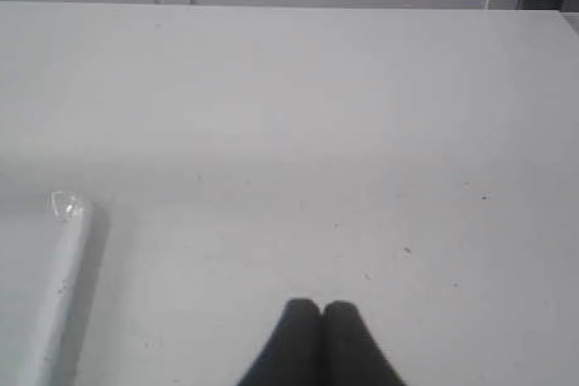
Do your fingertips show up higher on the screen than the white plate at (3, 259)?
No.

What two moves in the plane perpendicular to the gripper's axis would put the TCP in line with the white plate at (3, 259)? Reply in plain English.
You'd move 182 millimeters to the left and 95 millimeters down.

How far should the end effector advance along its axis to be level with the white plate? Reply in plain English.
I'd say 224 millimeters.

